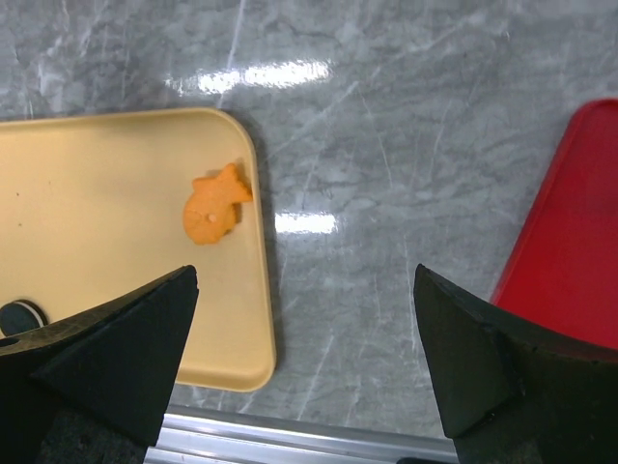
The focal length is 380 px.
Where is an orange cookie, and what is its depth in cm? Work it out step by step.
Pixel: (209, 215)
Edge pixels: (183, 223), (245, 187)
Size in pixels = √((245 − 183)² + (223 − 187)²) = 72 px
Physical size ≈ 5.1 cm
Distance from the camera = focal length × physical size / size in pixels = 380 × 5.1 / 72 = 26.9 cm
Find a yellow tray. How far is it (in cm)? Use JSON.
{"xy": [95, 188], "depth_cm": 29.6}
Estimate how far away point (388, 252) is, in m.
0.258
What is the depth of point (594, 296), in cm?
23.2
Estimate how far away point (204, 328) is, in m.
0.311
